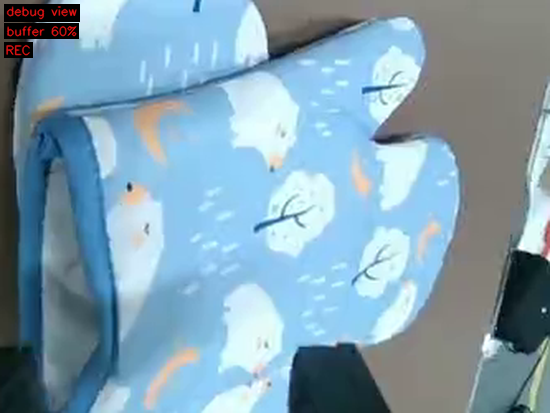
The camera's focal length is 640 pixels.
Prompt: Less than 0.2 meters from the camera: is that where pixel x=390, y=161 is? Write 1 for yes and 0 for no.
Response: 0

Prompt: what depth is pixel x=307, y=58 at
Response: The depth is 0.259 meters.

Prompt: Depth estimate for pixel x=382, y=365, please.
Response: About 0.422 meters.

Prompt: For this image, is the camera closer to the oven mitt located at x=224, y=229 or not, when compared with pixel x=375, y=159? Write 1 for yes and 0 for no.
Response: 1

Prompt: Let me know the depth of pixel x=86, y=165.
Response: I'd estimate 0.185 meters.

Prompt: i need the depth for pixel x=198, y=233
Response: 0.225 meters, roughly.

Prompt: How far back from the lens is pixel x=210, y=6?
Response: About 0.233 meters.

